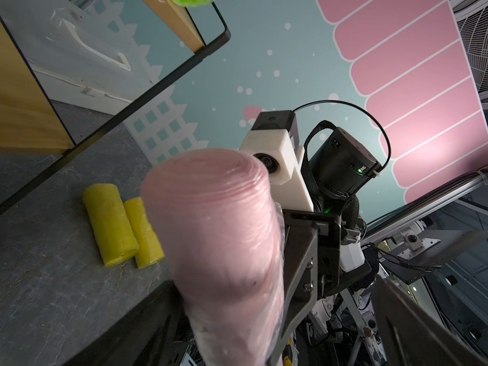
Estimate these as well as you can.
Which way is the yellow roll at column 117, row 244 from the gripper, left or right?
left

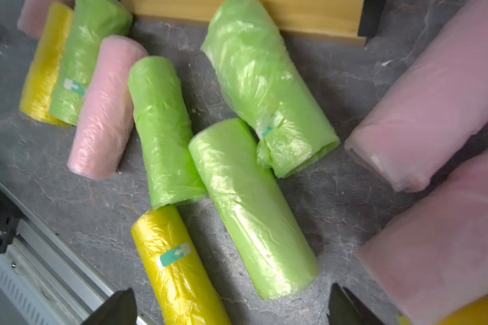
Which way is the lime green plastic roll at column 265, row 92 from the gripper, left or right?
right

